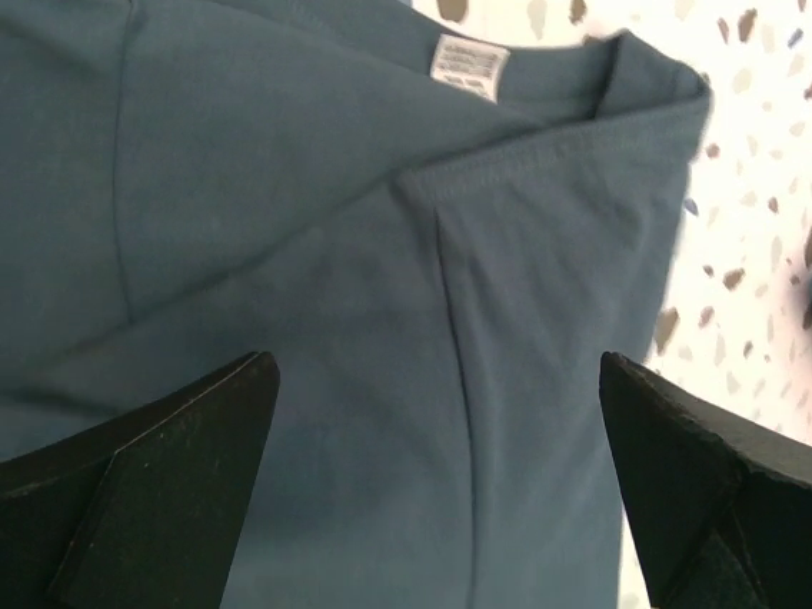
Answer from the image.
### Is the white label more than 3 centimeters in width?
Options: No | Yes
No

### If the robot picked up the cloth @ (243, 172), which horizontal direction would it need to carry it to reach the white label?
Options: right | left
right

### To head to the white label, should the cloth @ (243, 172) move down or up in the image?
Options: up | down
up

